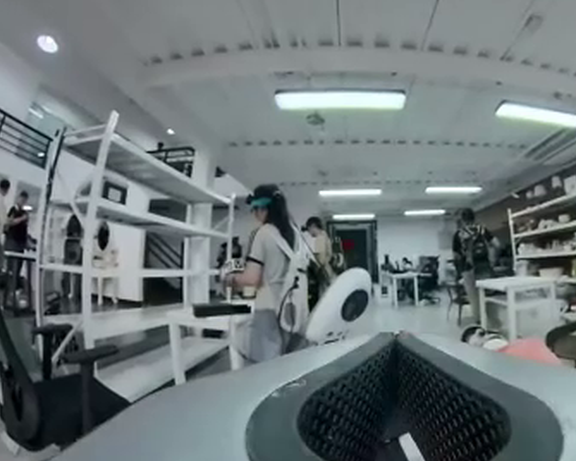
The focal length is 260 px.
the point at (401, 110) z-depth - 2.72m
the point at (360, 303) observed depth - 1.26m
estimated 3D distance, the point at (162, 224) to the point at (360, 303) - 1.94m
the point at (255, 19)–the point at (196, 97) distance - 1.39m
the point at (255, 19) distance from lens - 1.78m
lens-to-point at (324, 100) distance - 2.21m
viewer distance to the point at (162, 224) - 2.44m
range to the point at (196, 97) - 2.95m
